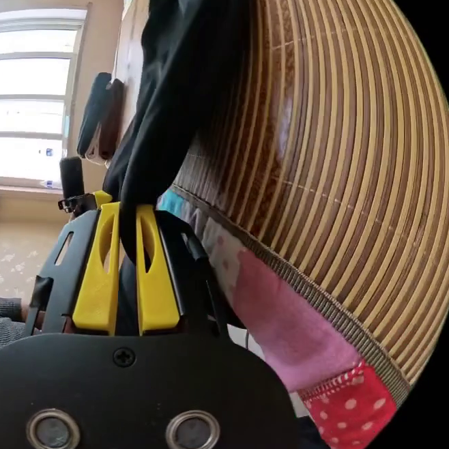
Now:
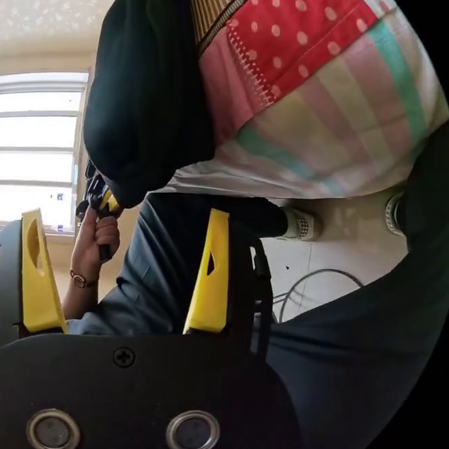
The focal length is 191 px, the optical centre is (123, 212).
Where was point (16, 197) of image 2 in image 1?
[2, 150]
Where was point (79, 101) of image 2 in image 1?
[74, 40]
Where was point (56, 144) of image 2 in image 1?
[46, 91]
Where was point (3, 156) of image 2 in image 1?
out of view
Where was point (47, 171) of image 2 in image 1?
[35, 122]
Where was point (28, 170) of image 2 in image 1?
[14, 121]
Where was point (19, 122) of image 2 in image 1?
[3, 66]
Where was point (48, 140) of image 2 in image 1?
[36, 86]
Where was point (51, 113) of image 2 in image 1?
[40, 55]
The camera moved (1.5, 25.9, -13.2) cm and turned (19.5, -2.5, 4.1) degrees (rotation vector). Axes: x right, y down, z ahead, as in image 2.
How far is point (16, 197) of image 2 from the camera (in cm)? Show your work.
Same point in image 1: (2, 150)
Lens distortion: too large to triangulate
Depth ≈ 220.4 cm
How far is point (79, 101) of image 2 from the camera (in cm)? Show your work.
Same point in image 1: (74, 40)
Lens distortion: too large to triangulate
Depth ≈ 228.3 cm
